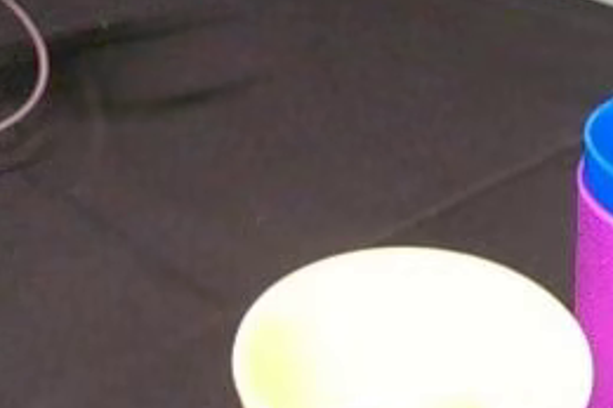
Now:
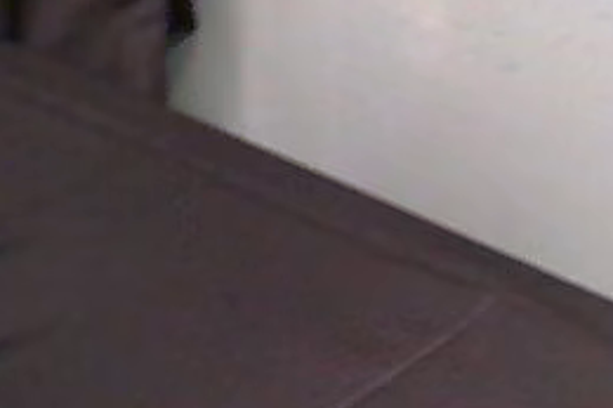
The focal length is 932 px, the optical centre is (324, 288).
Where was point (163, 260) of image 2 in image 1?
[379, 31]
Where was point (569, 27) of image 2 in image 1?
out of view
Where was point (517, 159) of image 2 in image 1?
out of view
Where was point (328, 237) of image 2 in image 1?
[536, 20]
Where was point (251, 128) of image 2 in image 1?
out of view
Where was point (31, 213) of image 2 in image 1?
out of view
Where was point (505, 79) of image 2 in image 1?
out of view
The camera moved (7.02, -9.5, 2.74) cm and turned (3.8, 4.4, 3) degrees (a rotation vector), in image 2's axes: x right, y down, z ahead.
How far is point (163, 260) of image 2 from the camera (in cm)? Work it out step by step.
Match in image 1: (379, 31)
Lens distortion: small
Without the rotation = (379, 31) rotated by (-3.8, -4.4, -3) degrees = (295, 96)
Parallax in y = 96 - 260 = -164 px
Pixels from centre = 96 - 288 = -192 px
Depth = (focal length * move down - pixels from centre * move ahead) / parallax = (932 * (-9.5) - (-192) * 2.74) / (-164) = (-8854 - (-526.08)) / (-164) = -8327.92 / (-164) = 50.8 cm
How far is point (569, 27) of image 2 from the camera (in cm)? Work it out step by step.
Match in image 1: out of view, so can't triangulate
Depth by eye ≈ 72.7 cm
